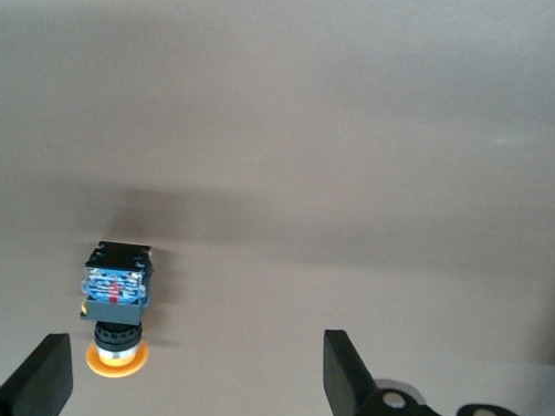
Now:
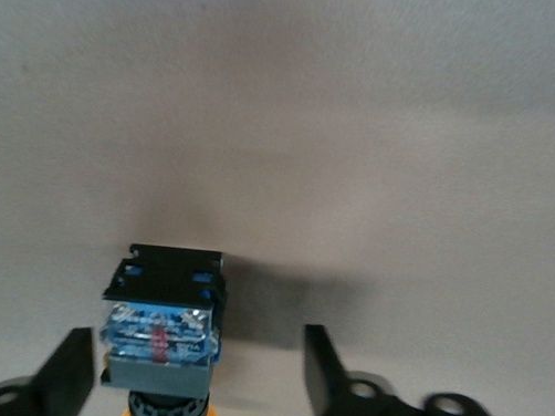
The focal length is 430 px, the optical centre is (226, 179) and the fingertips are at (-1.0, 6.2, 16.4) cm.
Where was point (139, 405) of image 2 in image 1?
[101, 331]
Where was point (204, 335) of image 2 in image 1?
[137, 287]
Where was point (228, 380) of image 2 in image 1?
[155, 326]
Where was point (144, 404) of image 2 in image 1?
[104, 330]
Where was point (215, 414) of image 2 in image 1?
[146, 346]
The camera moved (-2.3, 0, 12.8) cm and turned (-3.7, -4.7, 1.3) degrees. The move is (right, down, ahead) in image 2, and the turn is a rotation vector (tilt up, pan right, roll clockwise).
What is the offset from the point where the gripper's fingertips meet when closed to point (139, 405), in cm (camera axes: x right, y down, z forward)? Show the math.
Match in image 1: (101, 331)
Lens distortion: small
With the camera's turn undone = (101, 331) rotated by (3.7, 4.7, -1.3) degrees = (144, 300)
Parallax in y = 300 - 405 = -105 px
Pixels from centre = 300 - 179 = 121 px
Depth = (focal length × move down - pixels from centre × move ahead) / parallax = (430 × 0 - 121 × 12.8) / (-105) = (0 - 1548.8) / (-105) = -1548.8 / (-105) = 14.8 cm
Right of the camera = (x - centre x) × depth / focal length = (139 - 226) × 14.8 / 430 = -3.0 cm
Down from the camera = (y - centre y) × depth / focal length = (405 - 179) × 14.8 / 430 = 7.8 cm
From the fingertips = (right, down, depth) - fingertips = (-3.0, 7.8, 14.8) - (-1.0, 6.2, 16.4) = (-2.0, 1.6, -1.6) cm
Between the fingers? maybe
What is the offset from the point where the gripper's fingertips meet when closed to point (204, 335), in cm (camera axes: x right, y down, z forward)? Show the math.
Match in image 1: (137, 287)
Lens distortion: small
With the camera's turn undone = (137, 287) rotated by (3.7, 4.7, -1.3) degrees = (176, 258)
Parallax in y = 258 - 335 = -77 px
Pixels from centre = 258 - 179 = 79 px
Depth = (focal length × move down - pixels from centre × move ahead) / parallax = (430 × 0 - 79 × 12.8) / (-77) = (0 - 1011.2) / (-77) = -1011.2 / (-77) = 13.1 cm
Right of the camera = (x - centre x) × depth / focal length = (204 - 226) × 13.1 / 430 = -0.7 cm
Down from the camera = (y - centre y) × depth / focal length = (335 - 179) × 13.1 / 430 = 4.8 cm
From the fingertips = (right, down, depth) - fingertips = (-0.7, 4.8, 13.1) - (-1.0, 6.2, 16.4) = (0.3, -1.4, -3.3) cm
Between the fingers? maybe
